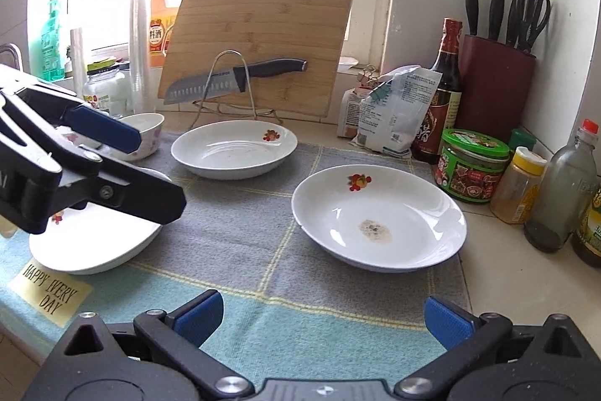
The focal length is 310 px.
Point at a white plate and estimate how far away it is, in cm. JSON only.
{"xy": [385, 219], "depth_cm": 34.5}
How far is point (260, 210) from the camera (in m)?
0.348
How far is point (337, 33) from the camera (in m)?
0.448
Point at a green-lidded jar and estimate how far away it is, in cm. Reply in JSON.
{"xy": [474, 160], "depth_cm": 37.2}
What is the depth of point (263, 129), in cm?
48.5
